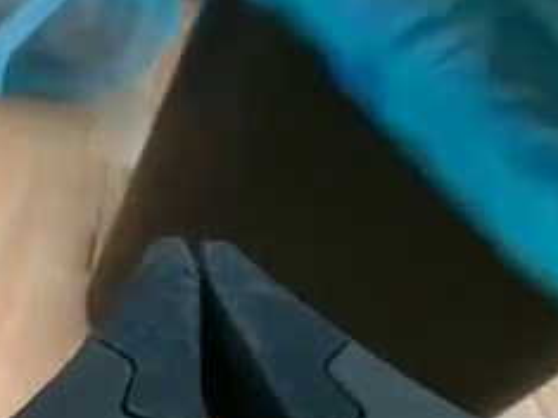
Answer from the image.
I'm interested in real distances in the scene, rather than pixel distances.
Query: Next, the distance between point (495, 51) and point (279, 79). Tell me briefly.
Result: roughly 0.056 m
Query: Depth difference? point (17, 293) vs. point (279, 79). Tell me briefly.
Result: Around 0.080 m, I think.
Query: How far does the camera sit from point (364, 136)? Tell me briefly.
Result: 0.215 m or so.
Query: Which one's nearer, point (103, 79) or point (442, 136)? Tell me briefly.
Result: Point (442, 136).
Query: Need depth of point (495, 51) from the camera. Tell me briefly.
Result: Roughly 0.187 m.
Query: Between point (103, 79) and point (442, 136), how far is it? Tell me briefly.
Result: approx 0.272 m
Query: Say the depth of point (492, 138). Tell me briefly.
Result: Looks like 0.194 m.
